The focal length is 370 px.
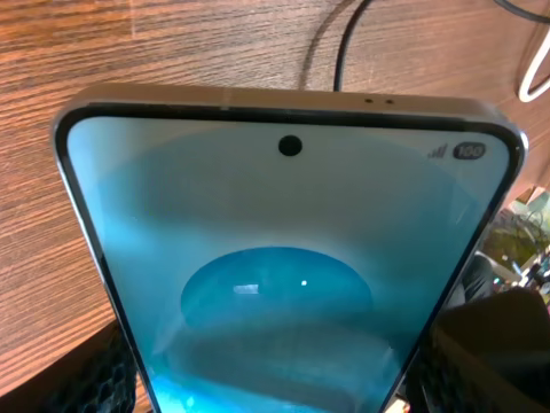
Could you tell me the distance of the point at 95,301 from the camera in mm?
178

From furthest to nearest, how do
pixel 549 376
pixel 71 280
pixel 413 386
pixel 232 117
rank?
1. pixel 71 280
2. pixel 549 376
3. pixel 413 386
4. pixel 232 117

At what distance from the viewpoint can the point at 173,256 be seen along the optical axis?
7.0cm

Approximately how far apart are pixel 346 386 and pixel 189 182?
6.9 cm

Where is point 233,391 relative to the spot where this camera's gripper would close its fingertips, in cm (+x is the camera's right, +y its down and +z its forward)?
(-1.0, 1.4, 0.2)

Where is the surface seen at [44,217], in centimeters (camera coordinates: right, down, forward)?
(-8.7, 0.4, 13.9)

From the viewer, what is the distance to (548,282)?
1.78 m

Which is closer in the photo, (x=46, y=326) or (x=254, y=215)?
(x=254, y=215)

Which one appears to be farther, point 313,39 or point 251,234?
point 313,39

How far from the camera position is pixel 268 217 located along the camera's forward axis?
0.213 ft

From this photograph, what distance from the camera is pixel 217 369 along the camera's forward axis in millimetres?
92

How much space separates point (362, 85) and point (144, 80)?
5.10 inches

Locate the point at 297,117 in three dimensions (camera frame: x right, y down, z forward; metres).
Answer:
(0.003, -0.013, 0.055)

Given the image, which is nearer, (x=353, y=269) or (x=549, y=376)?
(x=353, y=269)

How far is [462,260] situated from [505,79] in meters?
0.35

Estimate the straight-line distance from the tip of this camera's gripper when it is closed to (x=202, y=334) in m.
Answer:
0.02

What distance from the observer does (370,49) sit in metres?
0.20

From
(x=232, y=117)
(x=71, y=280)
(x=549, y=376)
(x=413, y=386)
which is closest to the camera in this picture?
(x=232, y=117)

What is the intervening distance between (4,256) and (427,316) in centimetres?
14.7

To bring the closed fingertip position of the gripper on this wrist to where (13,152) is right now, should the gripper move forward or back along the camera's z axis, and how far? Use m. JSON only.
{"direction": "forward", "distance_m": 0.025}

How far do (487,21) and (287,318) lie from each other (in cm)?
28.3

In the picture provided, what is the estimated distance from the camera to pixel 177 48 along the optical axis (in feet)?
0.45

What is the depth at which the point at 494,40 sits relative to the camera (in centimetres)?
28.7

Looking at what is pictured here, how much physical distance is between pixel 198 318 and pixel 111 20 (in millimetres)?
98

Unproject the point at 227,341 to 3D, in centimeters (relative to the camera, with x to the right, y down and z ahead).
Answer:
(-1.1, 3.1, 8.5)

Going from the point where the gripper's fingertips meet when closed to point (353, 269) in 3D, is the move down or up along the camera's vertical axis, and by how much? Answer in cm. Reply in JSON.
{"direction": "up", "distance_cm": 2.2}

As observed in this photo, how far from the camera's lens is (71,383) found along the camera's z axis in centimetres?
6.5
